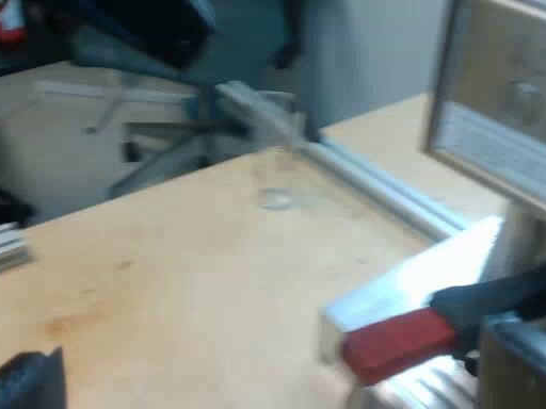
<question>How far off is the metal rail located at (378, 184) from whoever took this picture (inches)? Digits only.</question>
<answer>27.1</answer>
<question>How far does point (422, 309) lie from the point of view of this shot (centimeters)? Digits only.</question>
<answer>29.7</answer>
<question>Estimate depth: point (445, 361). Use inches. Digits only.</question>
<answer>17.9</answer>
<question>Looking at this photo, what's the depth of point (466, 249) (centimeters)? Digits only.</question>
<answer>56.6</answer>
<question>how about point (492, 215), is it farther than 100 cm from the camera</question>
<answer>no</answer>
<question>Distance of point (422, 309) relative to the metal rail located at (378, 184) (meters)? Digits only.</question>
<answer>0.400</answer>
